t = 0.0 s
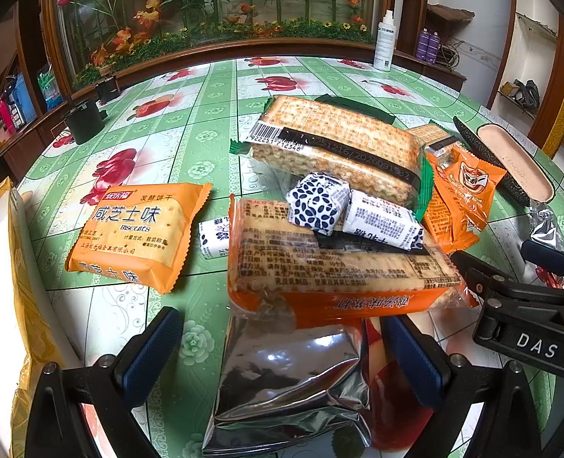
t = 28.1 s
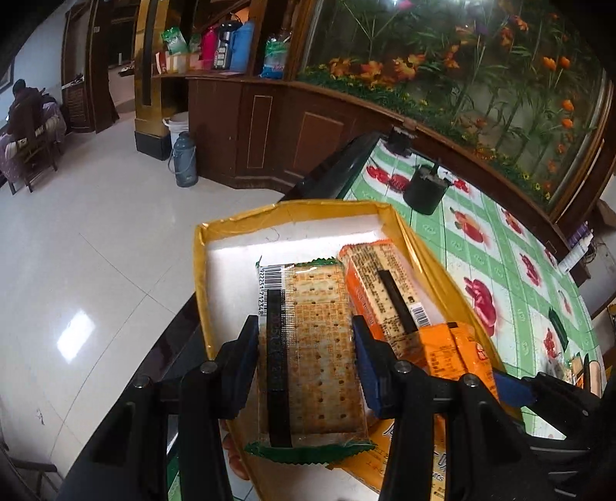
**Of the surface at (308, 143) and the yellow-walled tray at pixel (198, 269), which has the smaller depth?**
The yellow-walled tray at pixel (198, 269)

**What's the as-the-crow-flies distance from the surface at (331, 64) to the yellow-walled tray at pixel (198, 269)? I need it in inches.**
Around 52.2 in

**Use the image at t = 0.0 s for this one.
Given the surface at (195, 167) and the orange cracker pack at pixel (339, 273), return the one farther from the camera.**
The surface at (195, 167)

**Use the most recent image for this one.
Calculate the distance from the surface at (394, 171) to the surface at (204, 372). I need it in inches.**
Around 17.4 in

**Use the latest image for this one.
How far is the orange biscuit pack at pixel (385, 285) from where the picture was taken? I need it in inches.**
Around 7.2 in

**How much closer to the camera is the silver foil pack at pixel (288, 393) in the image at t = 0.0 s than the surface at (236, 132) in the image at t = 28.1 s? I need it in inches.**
43.6 in

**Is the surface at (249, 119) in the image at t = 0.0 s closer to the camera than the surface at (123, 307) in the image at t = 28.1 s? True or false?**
True

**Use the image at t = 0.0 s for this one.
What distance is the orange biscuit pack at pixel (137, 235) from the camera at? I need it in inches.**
Around 4.7 in

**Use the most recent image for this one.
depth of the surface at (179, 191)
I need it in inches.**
Around 53.9 in

